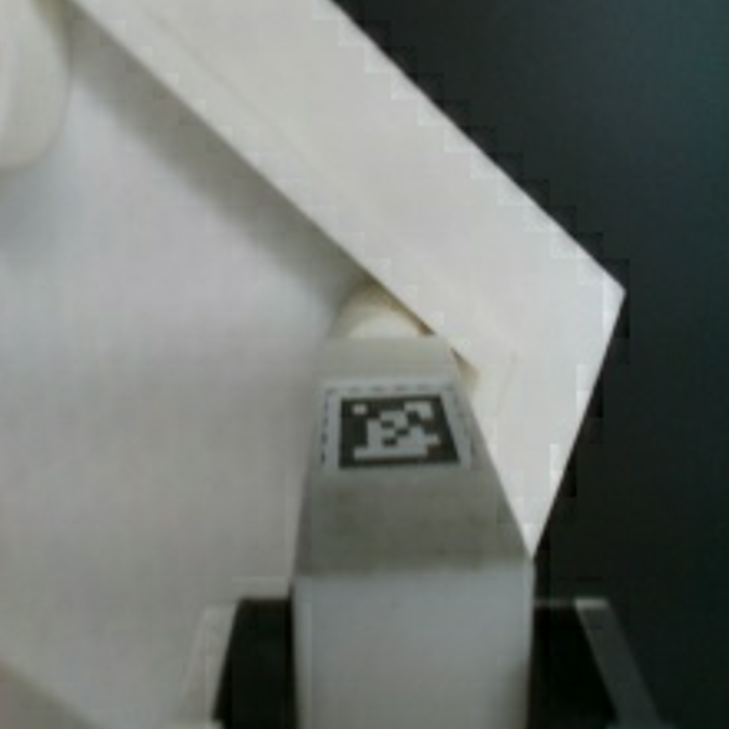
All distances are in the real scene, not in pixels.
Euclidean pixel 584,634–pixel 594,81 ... 10.9 centimeters.
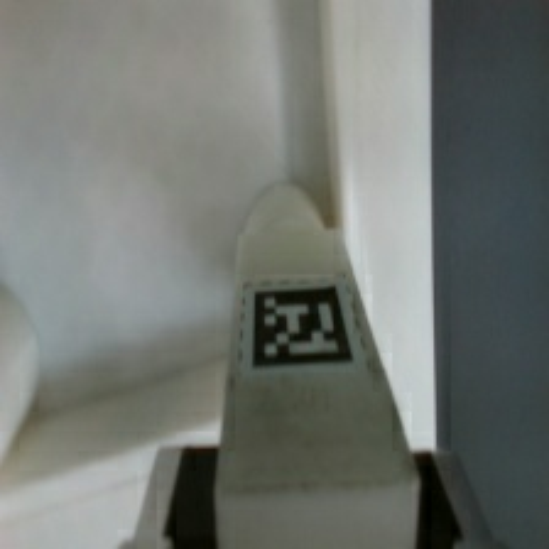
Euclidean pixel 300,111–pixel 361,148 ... 3.1 centimeters.
